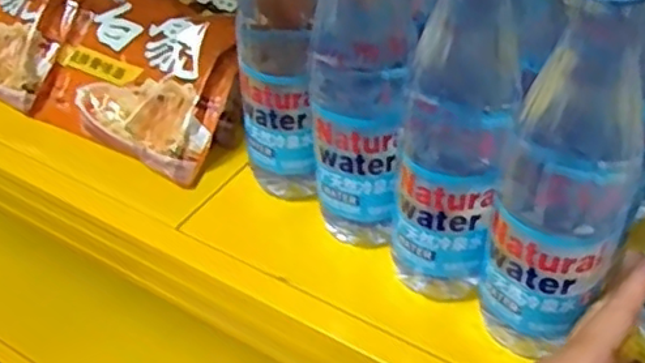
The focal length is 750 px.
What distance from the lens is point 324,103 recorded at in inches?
17.13

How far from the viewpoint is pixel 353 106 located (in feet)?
1.41

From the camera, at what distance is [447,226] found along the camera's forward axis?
0.40m

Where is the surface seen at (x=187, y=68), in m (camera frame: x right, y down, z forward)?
(-0.098, -0.082, 0.542)

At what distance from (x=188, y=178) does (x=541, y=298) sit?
0.27 m

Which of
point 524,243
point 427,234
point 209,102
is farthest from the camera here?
point 209,102

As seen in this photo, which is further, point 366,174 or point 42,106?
point 42,106

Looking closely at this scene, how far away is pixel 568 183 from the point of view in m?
0.34

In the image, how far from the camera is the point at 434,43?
391 millimetres

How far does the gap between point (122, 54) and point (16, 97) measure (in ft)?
0.33

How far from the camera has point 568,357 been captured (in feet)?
1.11

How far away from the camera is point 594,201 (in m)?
0.34

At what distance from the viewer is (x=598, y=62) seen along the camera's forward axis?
0.32 metres

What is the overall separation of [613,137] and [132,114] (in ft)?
1.13

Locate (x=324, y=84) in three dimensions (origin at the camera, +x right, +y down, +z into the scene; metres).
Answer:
(0.001, -0.056, 0.432)

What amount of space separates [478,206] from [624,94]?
10.0cm

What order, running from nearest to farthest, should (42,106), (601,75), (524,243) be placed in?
(601,75)
(524,243)
(42,106)

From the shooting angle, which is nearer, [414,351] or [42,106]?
[414,351]

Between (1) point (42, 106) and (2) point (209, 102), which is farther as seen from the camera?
(1) point (42, 106)

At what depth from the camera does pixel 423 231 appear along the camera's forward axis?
411 mm

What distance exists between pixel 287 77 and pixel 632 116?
203 mm

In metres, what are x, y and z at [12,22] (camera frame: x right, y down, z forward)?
(-0.255, -0.130, 0.615)

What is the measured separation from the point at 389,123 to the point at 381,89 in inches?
0.77
